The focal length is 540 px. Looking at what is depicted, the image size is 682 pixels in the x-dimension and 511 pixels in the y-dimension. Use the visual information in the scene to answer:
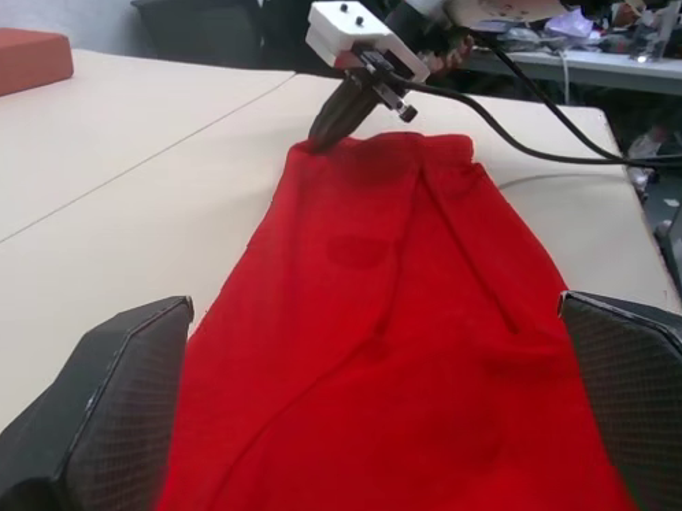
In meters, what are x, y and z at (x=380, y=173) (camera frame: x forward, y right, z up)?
(0.399, 0.028, 0.060)

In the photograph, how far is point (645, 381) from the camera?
0.08 meters

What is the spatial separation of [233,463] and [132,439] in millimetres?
124

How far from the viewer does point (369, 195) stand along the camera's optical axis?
0.37 m

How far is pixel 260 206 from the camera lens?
1.248 ft

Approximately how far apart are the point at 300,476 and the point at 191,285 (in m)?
0.14

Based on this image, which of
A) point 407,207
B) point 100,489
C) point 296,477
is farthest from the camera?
point 407,207

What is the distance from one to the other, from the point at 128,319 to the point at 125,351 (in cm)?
1.1

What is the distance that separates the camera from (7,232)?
0.33 meters

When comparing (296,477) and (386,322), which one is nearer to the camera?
(296,477)

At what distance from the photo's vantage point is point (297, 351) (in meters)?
0.24

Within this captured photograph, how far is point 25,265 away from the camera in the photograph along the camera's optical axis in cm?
29.8

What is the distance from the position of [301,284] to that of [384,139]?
215 mm

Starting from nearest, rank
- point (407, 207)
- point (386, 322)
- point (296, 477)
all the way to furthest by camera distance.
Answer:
point (296, 477) < point (386, 322) < point (407, 207)

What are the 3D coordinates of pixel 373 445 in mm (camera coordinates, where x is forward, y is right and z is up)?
(193, 12, -69)

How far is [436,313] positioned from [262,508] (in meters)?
0.13

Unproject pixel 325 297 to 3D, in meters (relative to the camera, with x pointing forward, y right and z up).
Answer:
(0.271, -0.008, -0.021)

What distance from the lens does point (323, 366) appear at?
8.90 inches

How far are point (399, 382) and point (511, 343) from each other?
0.06 m

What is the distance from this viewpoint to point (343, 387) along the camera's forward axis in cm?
21.6

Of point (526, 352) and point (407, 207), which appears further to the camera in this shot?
point (407, 207)

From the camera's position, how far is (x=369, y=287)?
278 mm

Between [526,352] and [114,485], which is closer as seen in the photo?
[114,485]
